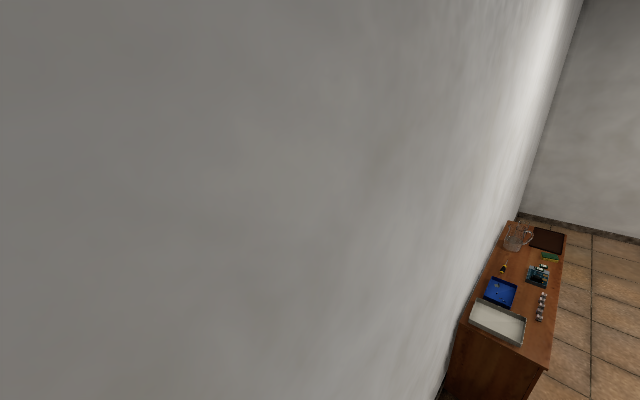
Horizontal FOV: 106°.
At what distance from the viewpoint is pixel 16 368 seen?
0.427 ft

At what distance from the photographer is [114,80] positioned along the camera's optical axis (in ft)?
0.425

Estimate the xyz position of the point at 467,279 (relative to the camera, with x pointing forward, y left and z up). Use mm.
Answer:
(1399, -850, -458)

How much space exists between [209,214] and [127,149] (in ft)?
0.218

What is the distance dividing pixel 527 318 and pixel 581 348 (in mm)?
1175

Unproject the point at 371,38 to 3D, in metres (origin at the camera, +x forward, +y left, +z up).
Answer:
(0.270, -0.057, 0.180)

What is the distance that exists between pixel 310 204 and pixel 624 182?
171.49 inches

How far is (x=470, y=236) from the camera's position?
1.094 m

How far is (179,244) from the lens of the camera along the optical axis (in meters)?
0.176

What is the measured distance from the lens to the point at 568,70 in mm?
2755

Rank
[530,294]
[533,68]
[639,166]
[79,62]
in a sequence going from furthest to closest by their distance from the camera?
[639,166]
[530,294]
[533,68]
[79,62]

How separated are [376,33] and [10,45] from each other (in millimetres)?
287

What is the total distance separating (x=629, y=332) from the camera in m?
2.084

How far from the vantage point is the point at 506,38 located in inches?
26.95

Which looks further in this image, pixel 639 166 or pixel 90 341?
pixel 639 166

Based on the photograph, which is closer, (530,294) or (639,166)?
(530,294)

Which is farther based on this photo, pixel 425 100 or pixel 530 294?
pixel 530 294

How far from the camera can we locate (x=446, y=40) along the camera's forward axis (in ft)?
1.342

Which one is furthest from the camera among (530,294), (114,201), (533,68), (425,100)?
(530,294)

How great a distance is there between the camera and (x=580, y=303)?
2.362m

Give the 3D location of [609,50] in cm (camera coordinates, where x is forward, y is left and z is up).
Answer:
(251.0, -299.5, 154.7)

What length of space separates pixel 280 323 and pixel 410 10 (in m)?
0.419

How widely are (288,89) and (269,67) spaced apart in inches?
0.93
